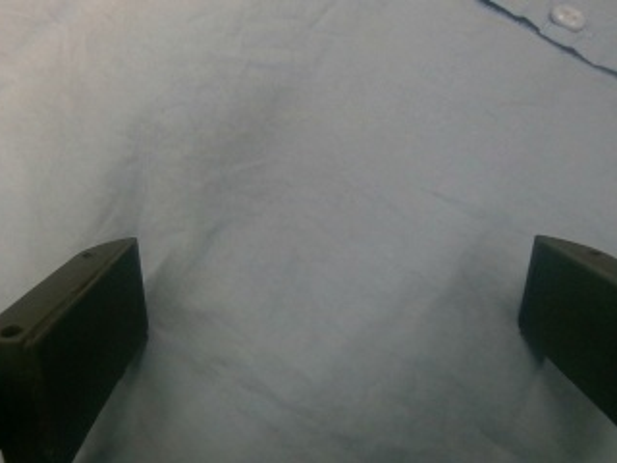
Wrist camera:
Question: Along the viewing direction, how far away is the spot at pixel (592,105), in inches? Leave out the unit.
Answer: 5.4

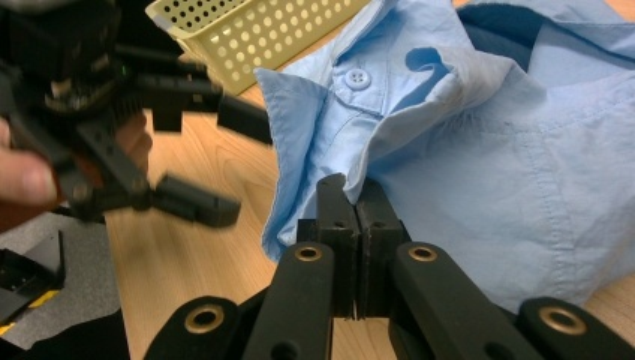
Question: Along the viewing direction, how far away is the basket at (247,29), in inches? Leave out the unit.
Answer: 13.4

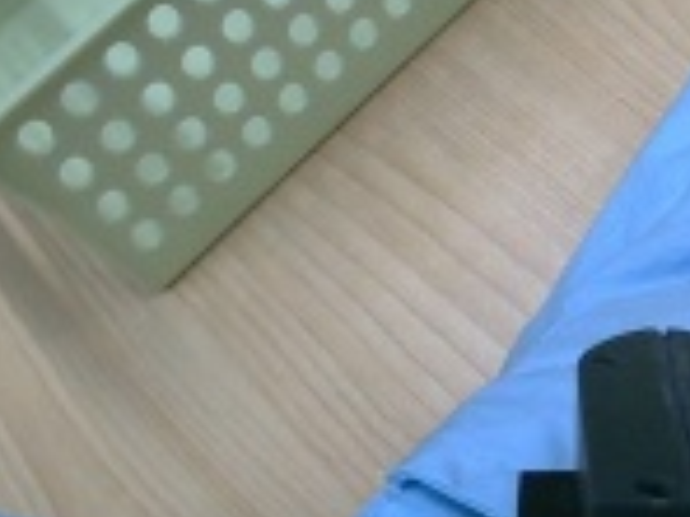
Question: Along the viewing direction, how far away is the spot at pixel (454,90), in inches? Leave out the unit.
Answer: 12.9

